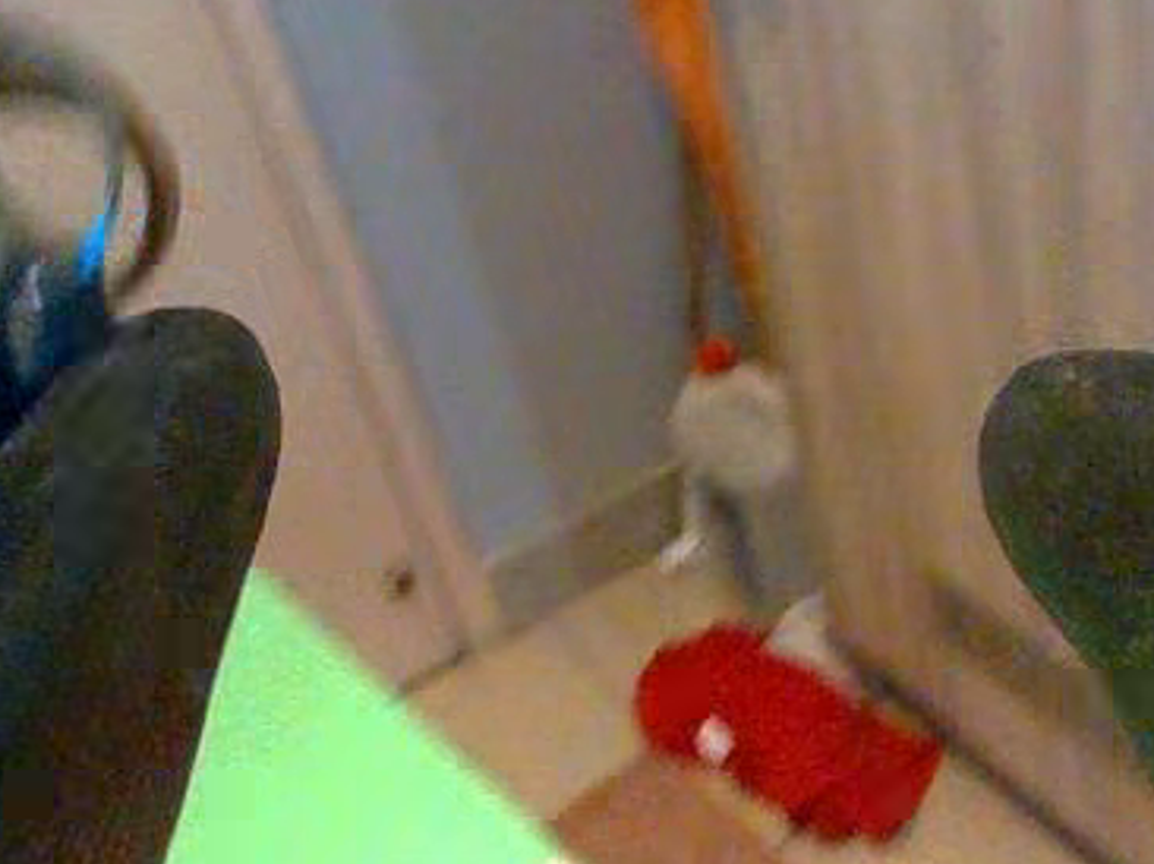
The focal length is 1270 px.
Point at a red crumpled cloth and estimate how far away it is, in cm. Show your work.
Pixel: (789, 733)
Edges: (650, 660), (918, 809)
Apparent size = √((918 − 650)² + (809 − 660)²) = 307 px
True size ≈ 26.5 cm
Distance = focal length × true size ÷ apparent size = 1270 × 26.5 ÷ 307 = 109.6 cm
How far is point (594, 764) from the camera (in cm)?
109.8
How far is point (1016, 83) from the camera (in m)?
0.610
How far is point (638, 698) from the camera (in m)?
1.129
